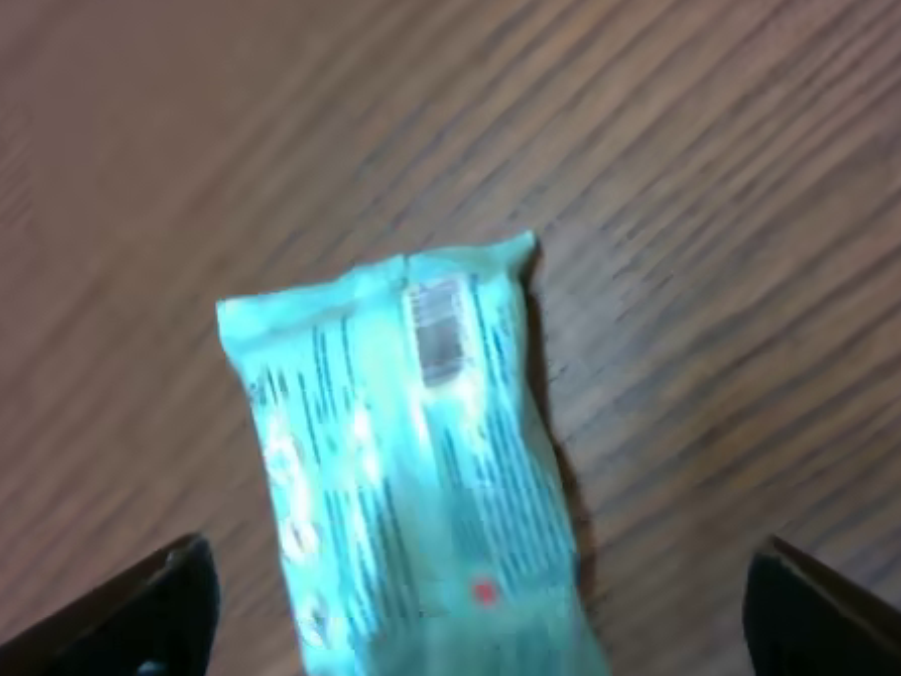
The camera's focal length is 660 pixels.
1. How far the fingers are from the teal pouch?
About 5.7 centimetres from the teal pouch.
